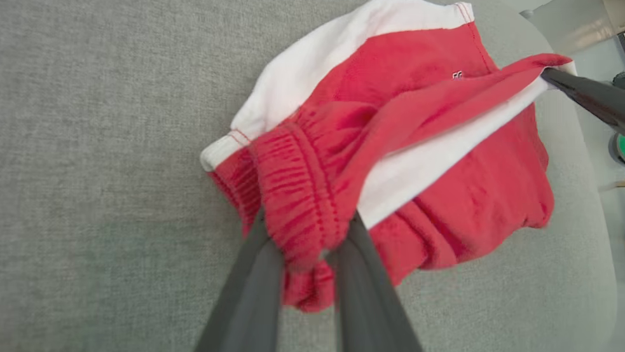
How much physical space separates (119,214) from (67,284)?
28 mm

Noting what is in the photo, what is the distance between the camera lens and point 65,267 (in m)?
0.102

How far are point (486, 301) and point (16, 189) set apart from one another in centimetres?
27.8

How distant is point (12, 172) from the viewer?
0.317 feet

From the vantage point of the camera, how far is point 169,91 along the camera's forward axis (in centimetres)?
12.9

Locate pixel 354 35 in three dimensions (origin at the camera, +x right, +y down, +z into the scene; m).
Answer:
(0.026, -0.086, 0.185)

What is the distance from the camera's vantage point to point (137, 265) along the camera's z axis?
11.4 centimetres

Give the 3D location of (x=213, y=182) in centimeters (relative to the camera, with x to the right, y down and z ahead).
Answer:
(-4.3, 0.3, 13.3)

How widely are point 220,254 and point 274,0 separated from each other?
14.1 cm

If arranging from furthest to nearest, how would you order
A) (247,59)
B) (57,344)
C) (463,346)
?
(463,346) > (247,59) > (57,344)

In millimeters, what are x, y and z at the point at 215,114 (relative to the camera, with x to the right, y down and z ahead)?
(-44, -28, 139)

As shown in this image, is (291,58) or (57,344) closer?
(57,344)

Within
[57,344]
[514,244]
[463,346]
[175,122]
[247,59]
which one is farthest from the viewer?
[514,244]

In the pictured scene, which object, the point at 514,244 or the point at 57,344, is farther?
the point at 514,244

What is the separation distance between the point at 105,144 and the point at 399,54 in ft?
0.606

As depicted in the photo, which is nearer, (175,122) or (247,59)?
(175,122)

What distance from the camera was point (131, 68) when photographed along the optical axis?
122 mm

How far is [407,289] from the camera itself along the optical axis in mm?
188

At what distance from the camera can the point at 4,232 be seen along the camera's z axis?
94mm

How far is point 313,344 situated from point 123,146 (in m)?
0.123

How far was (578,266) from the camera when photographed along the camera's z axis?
35.7 centimetres

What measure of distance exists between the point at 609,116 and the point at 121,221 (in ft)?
1.077

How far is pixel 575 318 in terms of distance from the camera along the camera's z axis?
13.28 inches
